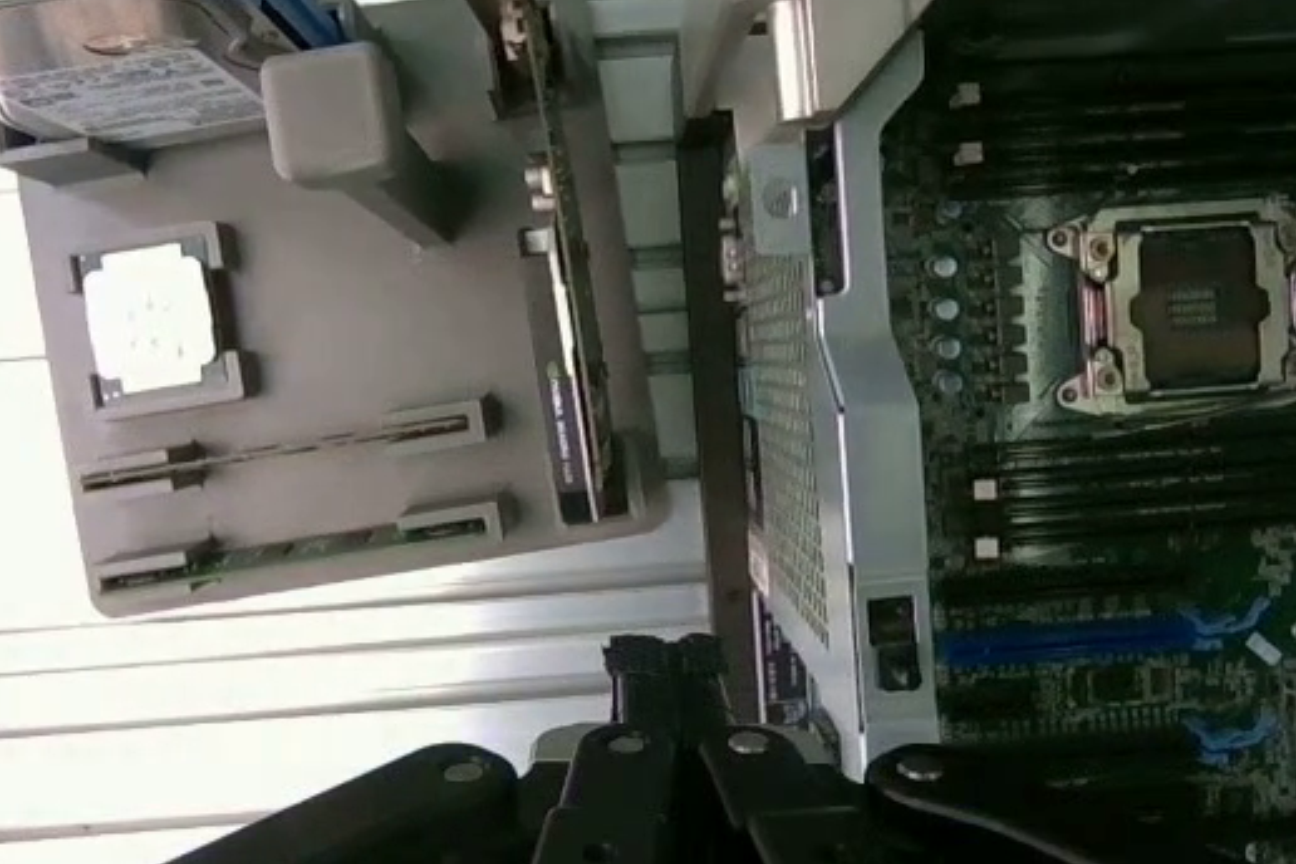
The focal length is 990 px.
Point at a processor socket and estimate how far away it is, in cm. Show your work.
Pixel: (1194, 300)
Edge pixels: (1185, 205), (1198, 408)
Size in pixels = √((1198 − 1185)² + (408 − 205)²) = 203 px
Actual size ≈ 7.3 cm
Depth = focal length × actual size / size in pixels = 990 × 7.3 / 203 = 35.6 cm
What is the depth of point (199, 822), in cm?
37.7
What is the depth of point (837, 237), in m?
0.221
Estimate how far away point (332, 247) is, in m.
0.361
